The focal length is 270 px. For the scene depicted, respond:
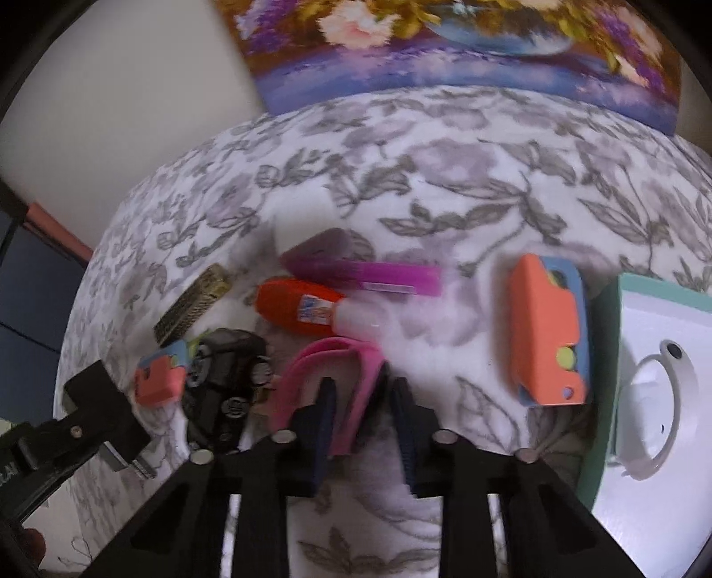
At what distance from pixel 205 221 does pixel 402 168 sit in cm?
19.5

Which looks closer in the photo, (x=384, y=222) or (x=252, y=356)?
(x=252, y=356)

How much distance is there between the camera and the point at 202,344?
104mm

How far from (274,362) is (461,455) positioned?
115 mm

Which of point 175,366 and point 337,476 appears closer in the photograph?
point 337,476

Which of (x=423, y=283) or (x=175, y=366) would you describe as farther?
(x=175, y=366)

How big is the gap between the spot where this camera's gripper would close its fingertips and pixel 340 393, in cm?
1.3

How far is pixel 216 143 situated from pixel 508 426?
1.575 ft

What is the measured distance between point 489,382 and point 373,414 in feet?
0.185

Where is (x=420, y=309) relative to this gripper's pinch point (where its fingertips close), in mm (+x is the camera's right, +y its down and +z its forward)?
(29, -38, 8)

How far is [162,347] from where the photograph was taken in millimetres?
173

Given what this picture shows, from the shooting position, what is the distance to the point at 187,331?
0.596 feet

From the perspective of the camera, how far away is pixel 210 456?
0.065 m

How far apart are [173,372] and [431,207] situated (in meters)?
0.200

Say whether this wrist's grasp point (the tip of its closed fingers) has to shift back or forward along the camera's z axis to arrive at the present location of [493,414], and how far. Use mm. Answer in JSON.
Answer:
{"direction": "back", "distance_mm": 20}

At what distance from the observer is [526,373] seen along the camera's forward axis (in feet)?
0.317

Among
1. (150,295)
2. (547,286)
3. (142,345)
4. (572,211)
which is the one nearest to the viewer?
(547,286)

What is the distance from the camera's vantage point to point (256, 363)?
0.365 feet

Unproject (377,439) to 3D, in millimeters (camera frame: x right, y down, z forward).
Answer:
(8, 60, 120)

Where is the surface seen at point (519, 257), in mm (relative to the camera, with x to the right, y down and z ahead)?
(87, -31, 131)

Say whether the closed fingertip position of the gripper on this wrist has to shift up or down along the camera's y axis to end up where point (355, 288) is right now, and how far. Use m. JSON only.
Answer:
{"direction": "up", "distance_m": 0.050}

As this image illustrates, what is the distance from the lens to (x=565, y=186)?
136 mm

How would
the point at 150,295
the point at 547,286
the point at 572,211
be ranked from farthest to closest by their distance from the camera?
the point at 150,295 > the point at 572,211 > the point at 547,286

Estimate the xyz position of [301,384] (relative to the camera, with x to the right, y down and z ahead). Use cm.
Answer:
(-2.9, 3.4, 12.6)

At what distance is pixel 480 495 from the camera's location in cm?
5.2

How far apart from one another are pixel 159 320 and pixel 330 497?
7.52 inches

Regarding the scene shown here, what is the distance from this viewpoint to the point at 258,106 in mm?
324
